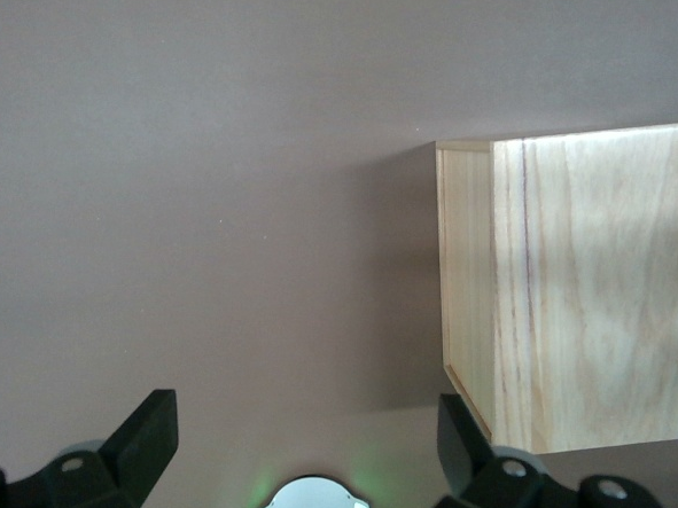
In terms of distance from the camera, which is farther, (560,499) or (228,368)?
(228,368)

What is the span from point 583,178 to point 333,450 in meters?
0.551

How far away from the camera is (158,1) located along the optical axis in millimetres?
555

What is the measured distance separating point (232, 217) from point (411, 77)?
0.310 meters

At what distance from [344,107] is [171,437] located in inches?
20.48

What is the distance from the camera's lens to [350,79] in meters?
0.588

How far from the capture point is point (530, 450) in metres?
0.486

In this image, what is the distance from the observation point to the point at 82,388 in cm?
67.7

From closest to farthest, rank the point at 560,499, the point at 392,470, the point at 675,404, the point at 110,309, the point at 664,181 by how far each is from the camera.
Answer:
1. the point at 560,499
2. the point at 664,181
3. the point at 675,404
4. the point at 110,309
5. the point at 392,470

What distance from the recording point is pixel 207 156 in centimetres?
60.3

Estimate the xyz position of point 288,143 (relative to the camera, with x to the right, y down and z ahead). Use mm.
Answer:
(-69, -150, 605)

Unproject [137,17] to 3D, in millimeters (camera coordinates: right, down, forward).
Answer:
(-257, -301, 558)

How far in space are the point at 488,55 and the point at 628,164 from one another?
0.261 m

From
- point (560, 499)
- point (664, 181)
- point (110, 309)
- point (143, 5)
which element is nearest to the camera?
point (560, 499)

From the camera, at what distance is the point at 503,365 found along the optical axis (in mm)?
458

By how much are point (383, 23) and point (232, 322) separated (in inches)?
18.34

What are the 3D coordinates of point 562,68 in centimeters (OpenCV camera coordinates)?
(30.2, -25.1, 59.7)

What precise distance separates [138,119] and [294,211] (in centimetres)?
24.1

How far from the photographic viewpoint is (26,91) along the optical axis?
0.573 metres

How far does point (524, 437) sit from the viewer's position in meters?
0.481

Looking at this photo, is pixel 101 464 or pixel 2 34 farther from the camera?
pixel 2 34

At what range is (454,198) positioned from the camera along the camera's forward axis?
1.837 ft

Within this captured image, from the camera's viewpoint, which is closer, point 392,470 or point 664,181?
point 664,181
